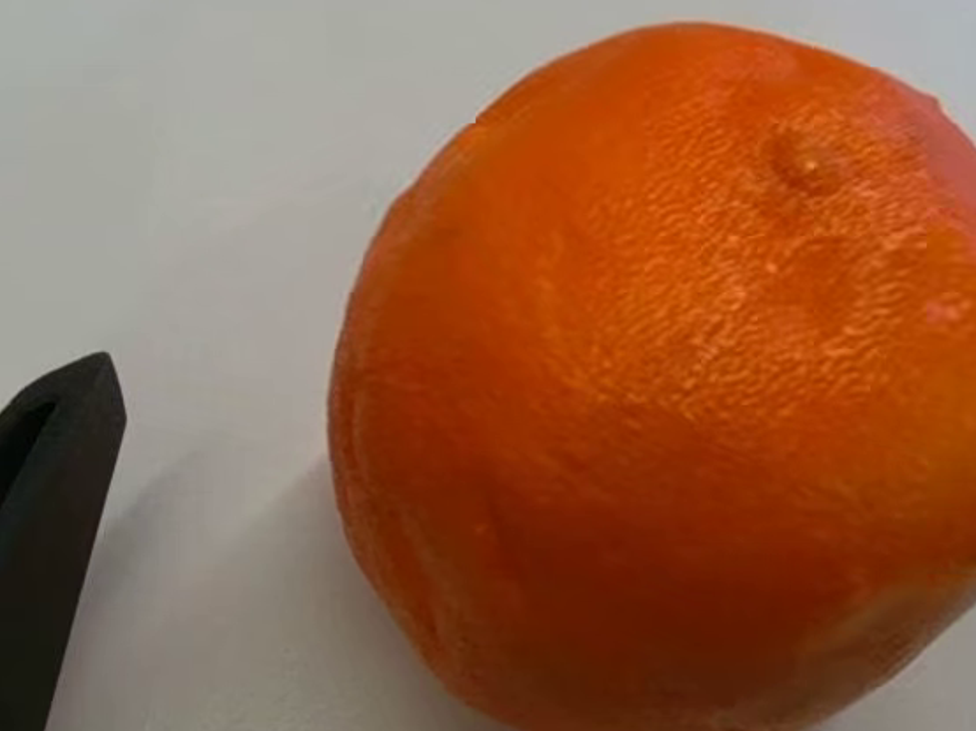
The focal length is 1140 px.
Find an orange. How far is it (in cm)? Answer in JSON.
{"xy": [698, 395], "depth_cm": 8.6}
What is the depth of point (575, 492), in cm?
8.6
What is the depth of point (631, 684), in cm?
9.5
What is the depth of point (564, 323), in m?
0.08
